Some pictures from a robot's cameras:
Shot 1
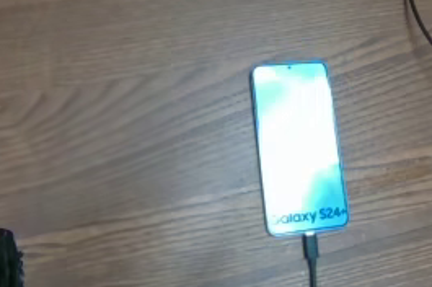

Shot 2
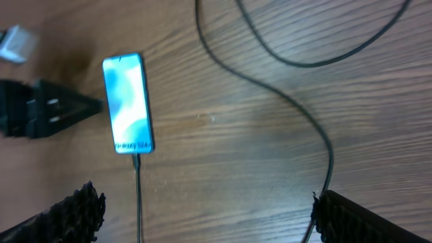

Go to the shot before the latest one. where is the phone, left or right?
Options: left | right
right
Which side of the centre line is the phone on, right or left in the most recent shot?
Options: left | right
left
